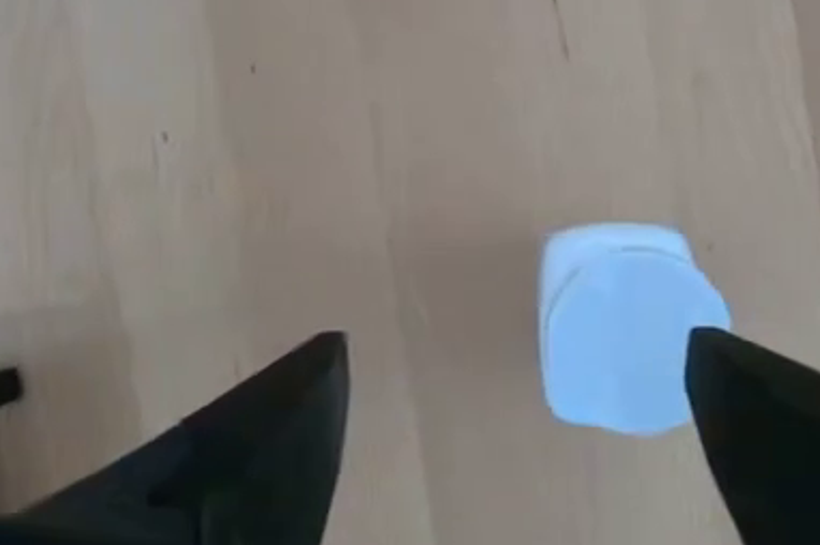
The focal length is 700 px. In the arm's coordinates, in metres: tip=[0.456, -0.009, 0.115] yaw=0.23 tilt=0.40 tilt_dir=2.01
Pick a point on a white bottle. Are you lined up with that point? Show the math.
White bottle: at (630, 327)
Going straight down, the gripper lands at: (529, 334)
Offset right in the image ≈ 0.020 m
Offset up in the image ≈ 0.002 m
Image right, in the arm's axes = (cos(yaw), sin(yaw)) = (cos(0.23), sin(0.23)) = (0.974, 0.228)
Image up, in the arm's axes = (-sin(yaw), cos(yaw)) = (-0.228, 0.974)
Move = offset right * image right + offset up * image up = 0.020 * (0.974, 0.228) + 0.002 * (-0.228, 0.974) = (0.019, 0.007) m
New position = tip + move = (0.456, -0.009) + (0.019, 0.007) = (0.475, -0.002) m
Length of the move = sqrt(0.019^2 + 0.007^2) = 0.02025 m
Lined up (within 0.02 m)? 0.02025 >= 0.02, so no
